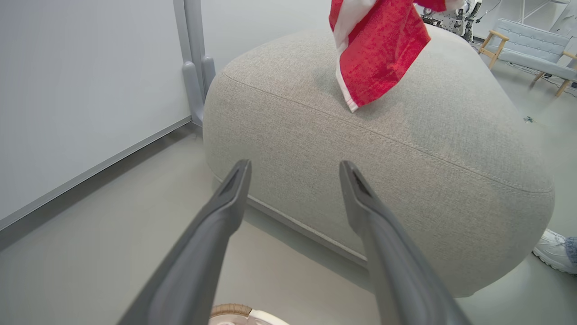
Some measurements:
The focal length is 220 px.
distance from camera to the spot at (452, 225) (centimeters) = 27
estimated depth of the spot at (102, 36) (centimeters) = 39
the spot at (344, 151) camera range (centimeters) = 29
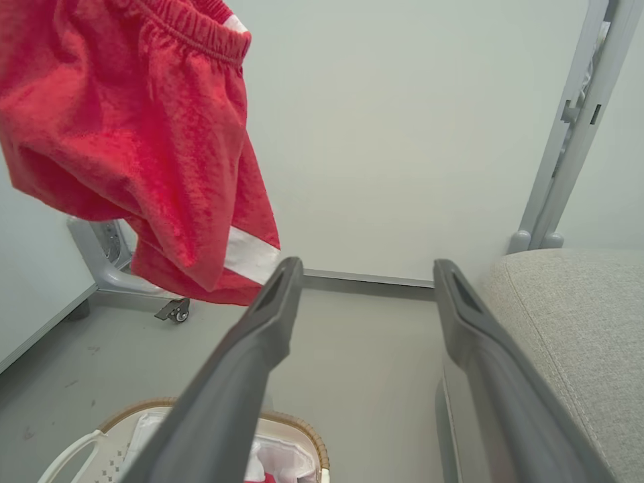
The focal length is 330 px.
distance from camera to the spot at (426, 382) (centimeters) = 62
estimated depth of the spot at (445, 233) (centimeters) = 70
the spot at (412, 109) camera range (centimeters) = 59
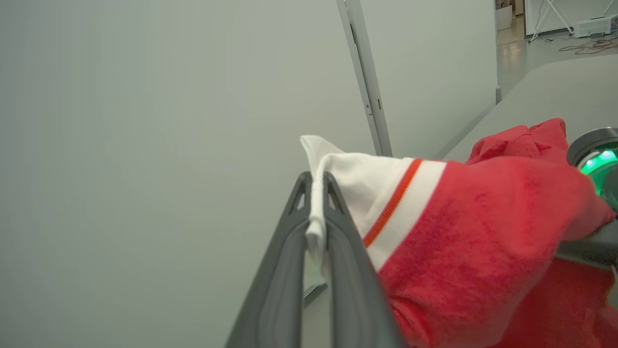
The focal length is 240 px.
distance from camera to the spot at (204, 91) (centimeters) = 46
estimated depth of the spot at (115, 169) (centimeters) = 41
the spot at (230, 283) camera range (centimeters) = 58
